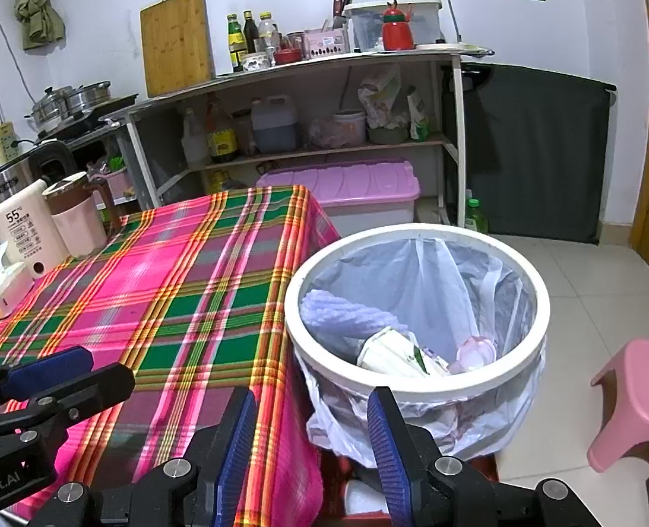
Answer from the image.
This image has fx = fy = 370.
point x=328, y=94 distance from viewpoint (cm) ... 131.8
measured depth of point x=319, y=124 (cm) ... 125.3
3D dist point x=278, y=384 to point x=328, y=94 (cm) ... 129.9
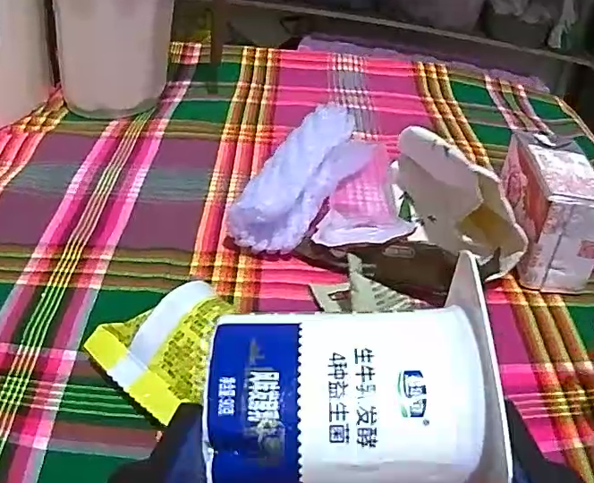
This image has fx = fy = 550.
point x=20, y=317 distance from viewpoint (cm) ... 19.9
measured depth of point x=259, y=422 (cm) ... 10.5
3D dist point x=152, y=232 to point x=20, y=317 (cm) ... 7.5
